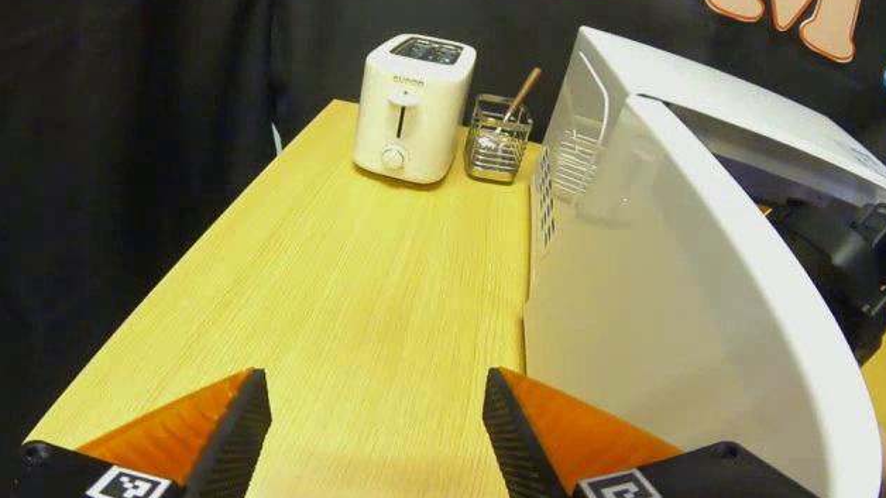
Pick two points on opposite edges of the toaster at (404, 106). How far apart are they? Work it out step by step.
Real size ≈ 12.0 cm
Edge pixels: (360, 97), (460, 119)
Apparent size = √((460 - 360)² + (119 - 97)²) = 102 px
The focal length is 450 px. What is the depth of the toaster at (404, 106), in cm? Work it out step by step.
Distance = focal length · real size / apparent size = 450 · 12.0 / 102 = 52.9 cm
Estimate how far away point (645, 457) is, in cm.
7.5
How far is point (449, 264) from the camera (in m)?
0.436
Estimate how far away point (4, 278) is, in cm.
32.8
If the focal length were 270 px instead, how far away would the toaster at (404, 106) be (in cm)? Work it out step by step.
Distance = focal length · real size / apparent size = 270 · 12.0 / 102 = 31.8 cm
